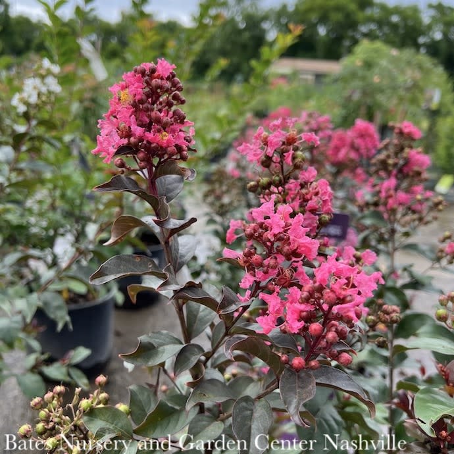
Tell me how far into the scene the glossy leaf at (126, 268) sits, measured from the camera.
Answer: 21.7 inches.
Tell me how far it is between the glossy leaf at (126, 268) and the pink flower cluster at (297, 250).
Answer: 5.7 inches.
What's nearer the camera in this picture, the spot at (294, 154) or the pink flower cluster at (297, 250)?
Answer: The pink flower cluster at (297, 250).
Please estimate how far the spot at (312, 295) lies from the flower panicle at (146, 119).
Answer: 7.8 inches.
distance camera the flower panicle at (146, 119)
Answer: 21.6 inches.
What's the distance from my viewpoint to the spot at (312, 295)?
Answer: 19.9 inches.
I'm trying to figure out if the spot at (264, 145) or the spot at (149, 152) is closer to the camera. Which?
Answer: The spot at (149, 152).
